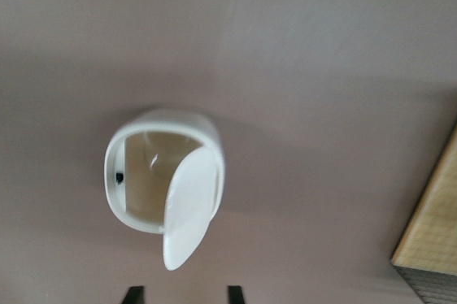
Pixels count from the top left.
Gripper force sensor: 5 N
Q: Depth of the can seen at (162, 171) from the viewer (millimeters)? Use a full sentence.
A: The depth at the can seen at (162, 171) is 464 mm.
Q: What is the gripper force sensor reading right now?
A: It reads 5 N.
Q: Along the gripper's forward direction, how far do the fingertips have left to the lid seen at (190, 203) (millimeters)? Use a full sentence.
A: Looking down the gripper's axis, the fingertips are behind the lid seen at (190, 203) by 156 mm.
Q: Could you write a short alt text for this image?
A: A small white container with an open flap, seen from above by a robot's camera.
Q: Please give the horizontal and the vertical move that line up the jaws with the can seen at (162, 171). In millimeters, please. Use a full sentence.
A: The in-plane displacement between the gripper axis and the can seen at (162, 171) amounts to 59 mm left and 35 mm up.
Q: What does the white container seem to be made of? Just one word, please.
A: Plastic
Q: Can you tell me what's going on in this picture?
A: A white, rounded container with its flap open sits on a plain pinkish-grey surface, with a light wooden-looking object at the right edge and two dark gripper tips at the bottom.
